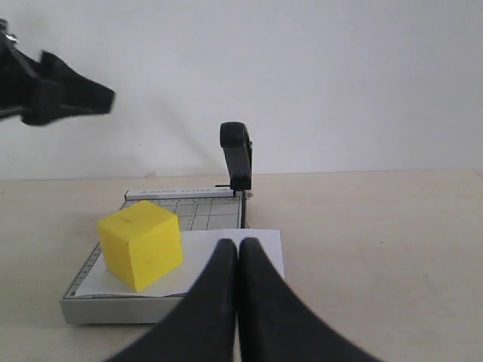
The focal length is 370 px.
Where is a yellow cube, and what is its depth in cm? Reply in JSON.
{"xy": [139, 237], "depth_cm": 36.7}
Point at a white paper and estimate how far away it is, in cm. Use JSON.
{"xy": [198, 243], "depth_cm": 44.8}
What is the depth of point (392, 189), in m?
0.620
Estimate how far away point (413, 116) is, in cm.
63.4
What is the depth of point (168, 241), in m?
0.394
